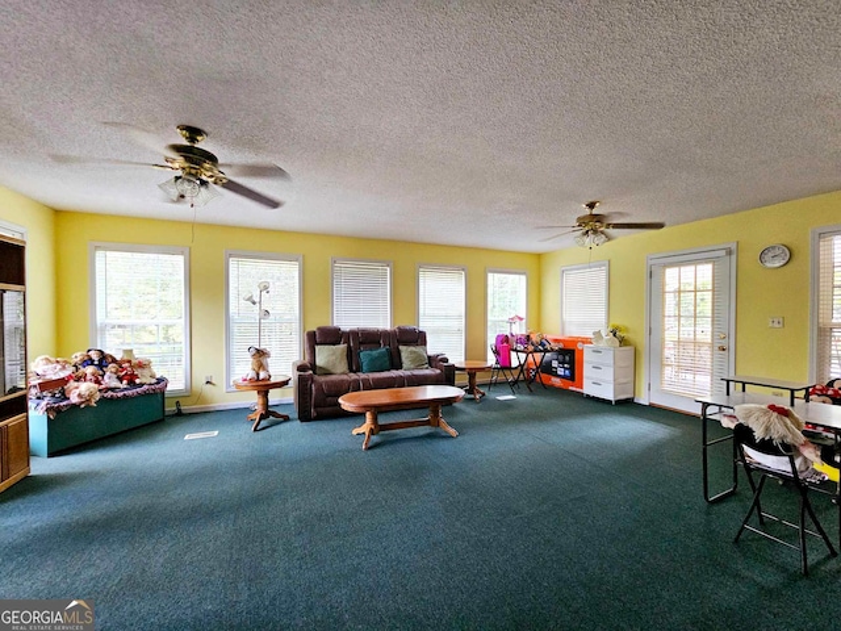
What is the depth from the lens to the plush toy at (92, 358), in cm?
394.9
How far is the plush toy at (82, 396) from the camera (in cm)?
350.8
